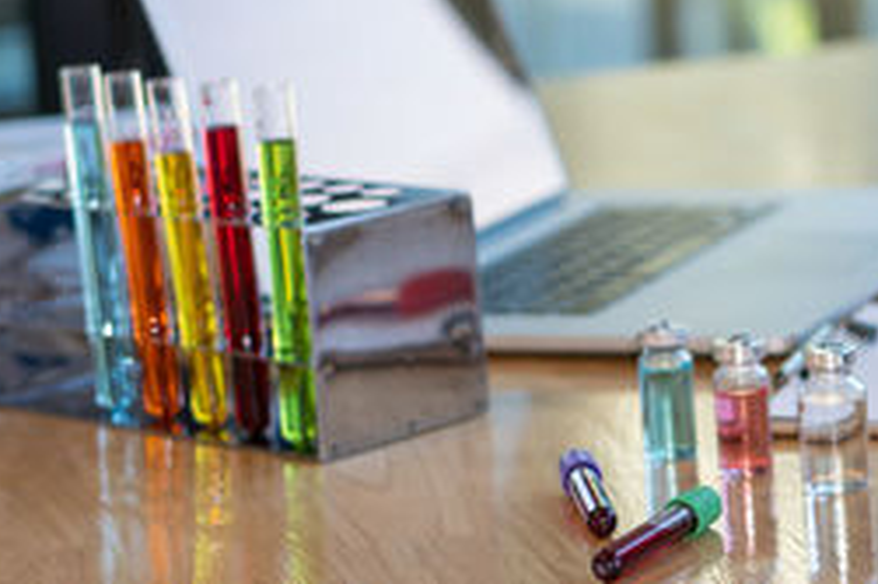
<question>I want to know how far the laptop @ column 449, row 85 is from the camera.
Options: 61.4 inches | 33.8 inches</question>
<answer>61.4 inches</answer>
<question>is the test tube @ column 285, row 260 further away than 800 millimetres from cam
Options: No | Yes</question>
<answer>Yes</answer>
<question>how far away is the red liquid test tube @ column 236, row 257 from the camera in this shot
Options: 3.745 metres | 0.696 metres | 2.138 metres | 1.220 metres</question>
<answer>1.220 metres</answer>
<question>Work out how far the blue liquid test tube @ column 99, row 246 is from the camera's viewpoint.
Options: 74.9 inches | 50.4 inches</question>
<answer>50.4 inches</answer>
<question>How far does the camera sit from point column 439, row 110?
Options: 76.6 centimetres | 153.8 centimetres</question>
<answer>153.8 centimetres</answer>
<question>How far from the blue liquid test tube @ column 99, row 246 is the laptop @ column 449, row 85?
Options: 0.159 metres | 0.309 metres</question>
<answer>0.309 metres</answer>
